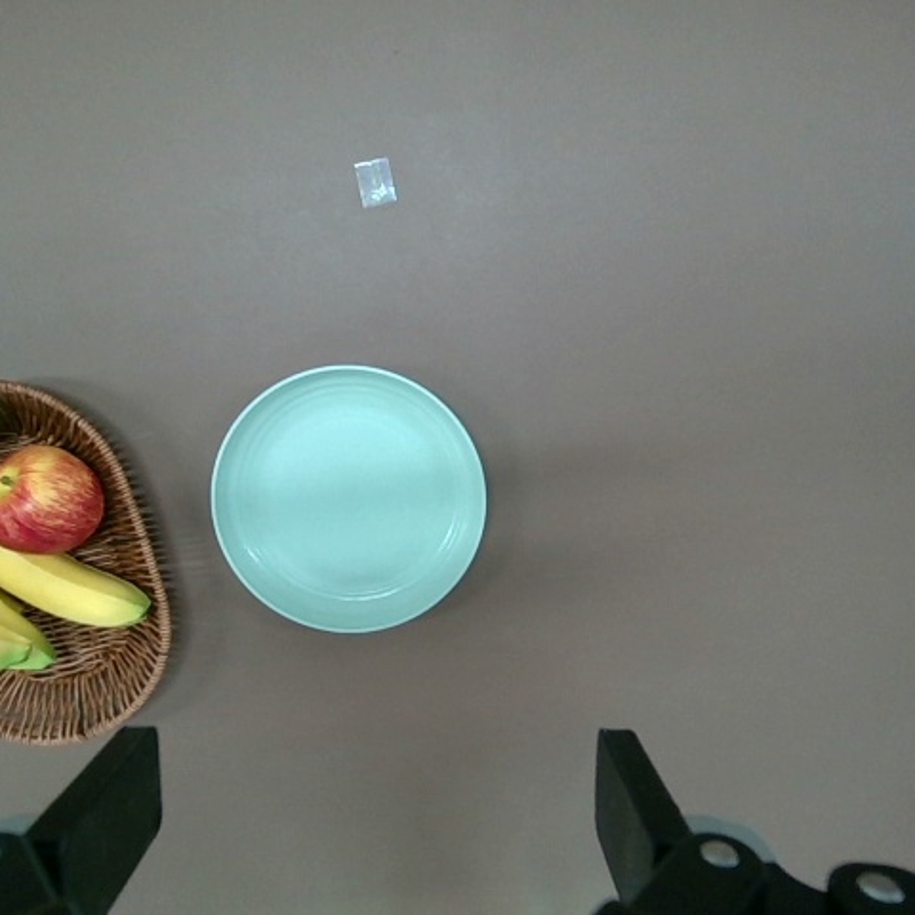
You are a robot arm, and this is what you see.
From where this photo was taken, how far away is the small pale scrap located at (372, 180), in centimeters? Answer: 51 cm
What left/right and up/down correction puts the small pale scrap located at (372, 180) dead ahead of the jaws, in centimeters? Answer: left: 3 cm, up: 23 cm
